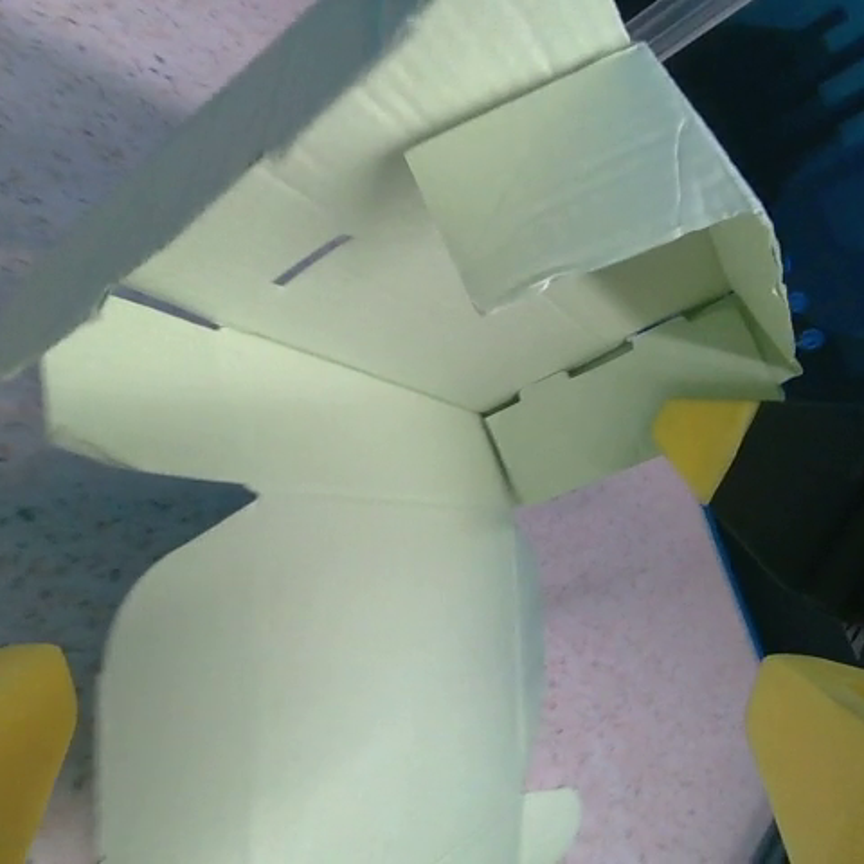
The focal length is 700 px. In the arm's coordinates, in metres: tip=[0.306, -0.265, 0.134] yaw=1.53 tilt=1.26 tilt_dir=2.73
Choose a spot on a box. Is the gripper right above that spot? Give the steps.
Box: at (346, 612)
Going straight down, the gripper lands at: (14, 778)
Gap right in the picture ≈ 0.050 m
Gap up in the picture ≈ 0.042 m
Picture right, in the arm's axes = (cos(yaw), sin(yaw)) = (cos(1.53), sin(1.53)) = (0.041, 0.999)
Picture up, in the arm's axes = (-sin(yaw), cos(yaw)) = (-0.999, 0.041)
Move = gap right * picture right + gap up * picture up = 0.050 * (0.041, 0.999) + 0.042 * (-0.999, 0.041) = (-0.040, 0.052) m
Target = tip + move = (0.306, -0.265) + (-0.040, 0.052) = (0.266, -0.213) m
Distance to move = sqrt((-0.040)^2 + 0.052^2) = 0.066 m
Lined up (within 0.02 m)? 0.066 >= 0.02, so no
